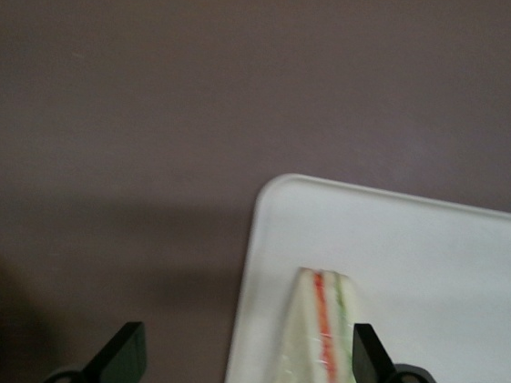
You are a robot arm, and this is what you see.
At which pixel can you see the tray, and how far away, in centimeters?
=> <441, 292>, 34.4 cm
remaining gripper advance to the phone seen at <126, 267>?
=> I don't see the phone anywhere in the frame.
